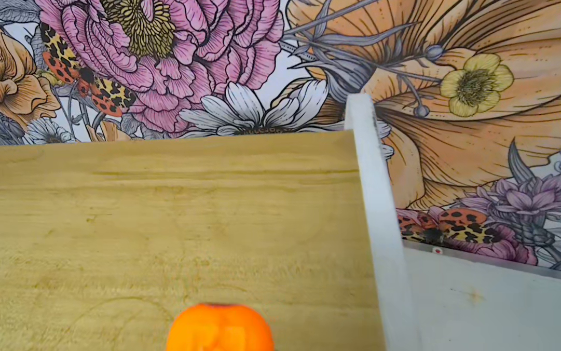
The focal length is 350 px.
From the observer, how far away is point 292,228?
0.597 feet

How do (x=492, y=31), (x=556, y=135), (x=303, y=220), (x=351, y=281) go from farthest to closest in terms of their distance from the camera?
(x=556, y=135)
(x=492, y=31)
(x=303, y=220)
(x=351, y=281)

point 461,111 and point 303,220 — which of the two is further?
point 461,111

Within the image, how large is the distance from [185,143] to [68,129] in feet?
1.697

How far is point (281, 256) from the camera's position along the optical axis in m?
0.172

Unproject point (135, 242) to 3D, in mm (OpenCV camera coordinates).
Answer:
(-80, 35, 179)

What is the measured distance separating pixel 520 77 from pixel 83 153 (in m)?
0.393

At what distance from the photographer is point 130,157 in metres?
0.221

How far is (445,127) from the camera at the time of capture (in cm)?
43.3

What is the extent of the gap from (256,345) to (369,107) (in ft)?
0.495

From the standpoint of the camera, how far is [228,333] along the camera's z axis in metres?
0.073

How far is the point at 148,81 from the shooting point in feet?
1.598

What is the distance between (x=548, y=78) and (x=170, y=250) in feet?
1.238

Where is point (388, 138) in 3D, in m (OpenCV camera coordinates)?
(0.127, -0.040, 0.461)

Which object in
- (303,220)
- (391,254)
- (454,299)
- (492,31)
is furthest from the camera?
(454,299)

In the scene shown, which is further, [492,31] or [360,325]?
[492,31]

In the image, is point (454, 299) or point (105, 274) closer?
point (105, 274)

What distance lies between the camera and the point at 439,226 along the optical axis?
1.810 feet

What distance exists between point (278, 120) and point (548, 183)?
0.317m

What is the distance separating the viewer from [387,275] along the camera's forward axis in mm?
138

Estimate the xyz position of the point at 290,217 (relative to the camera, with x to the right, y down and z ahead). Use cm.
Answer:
(0.3, 2.2, 18.7)

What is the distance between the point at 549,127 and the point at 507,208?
4.90 inches

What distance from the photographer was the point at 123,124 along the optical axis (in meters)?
0.565
